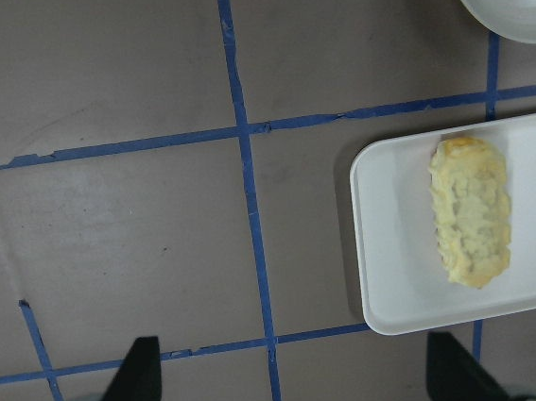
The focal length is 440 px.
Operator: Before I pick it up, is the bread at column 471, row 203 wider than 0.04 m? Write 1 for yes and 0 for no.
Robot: 1
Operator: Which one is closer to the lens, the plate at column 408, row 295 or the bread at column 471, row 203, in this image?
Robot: The bread, by the look of it.
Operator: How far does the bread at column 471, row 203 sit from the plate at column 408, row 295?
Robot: 13.3 cm
